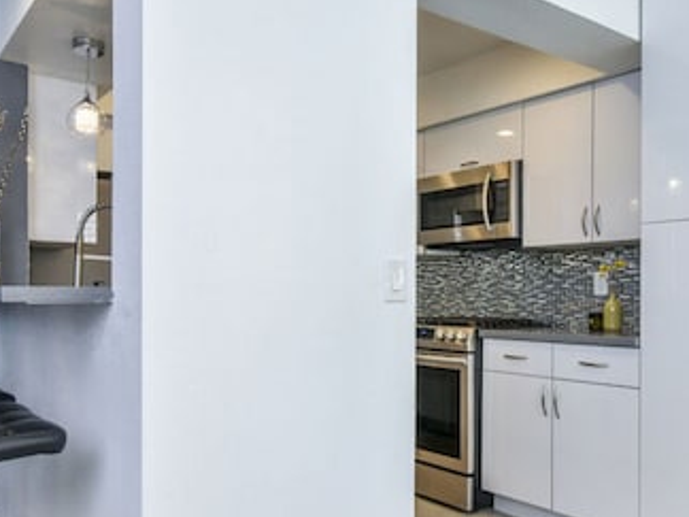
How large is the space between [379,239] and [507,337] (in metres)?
1.58

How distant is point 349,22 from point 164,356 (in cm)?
100

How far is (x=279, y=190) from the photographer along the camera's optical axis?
1.71 m

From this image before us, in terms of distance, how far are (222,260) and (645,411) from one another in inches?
75.9

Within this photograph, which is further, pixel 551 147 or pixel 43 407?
pixel 551 147

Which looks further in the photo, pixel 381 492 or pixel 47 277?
pixel 47 277

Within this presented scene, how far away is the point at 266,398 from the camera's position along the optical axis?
5.49ft

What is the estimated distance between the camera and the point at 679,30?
8.77 feet

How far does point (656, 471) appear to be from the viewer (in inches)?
105

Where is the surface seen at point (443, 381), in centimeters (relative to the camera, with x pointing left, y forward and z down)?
(-51, 352, 63)

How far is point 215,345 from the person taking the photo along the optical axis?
159 cm

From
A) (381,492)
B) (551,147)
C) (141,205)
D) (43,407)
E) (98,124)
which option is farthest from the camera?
(551,147)

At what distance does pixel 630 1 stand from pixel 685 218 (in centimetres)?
90

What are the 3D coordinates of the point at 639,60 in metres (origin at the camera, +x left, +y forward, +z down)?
(-1.28, 3.03, -0.86)

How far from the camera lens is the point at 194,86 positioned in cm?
159

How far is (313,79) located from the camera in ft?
5.87

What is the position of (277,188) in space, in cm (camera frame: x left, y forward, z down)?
(16, 171, -17)

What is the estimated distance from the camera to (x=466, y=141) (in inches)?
155

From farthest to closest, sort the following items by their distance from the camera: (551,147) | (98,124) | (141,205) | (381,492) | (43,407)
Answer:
(551,147), (98,124), (43,407), (381,492), (141,205)

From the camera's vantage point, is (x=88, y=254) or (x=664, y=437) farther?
(x=88, y=254)

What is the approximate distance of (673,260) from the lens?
2.65 metres

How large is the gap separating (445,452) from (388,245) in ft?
6.21

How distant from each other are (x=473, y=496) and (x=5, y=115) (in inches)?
109
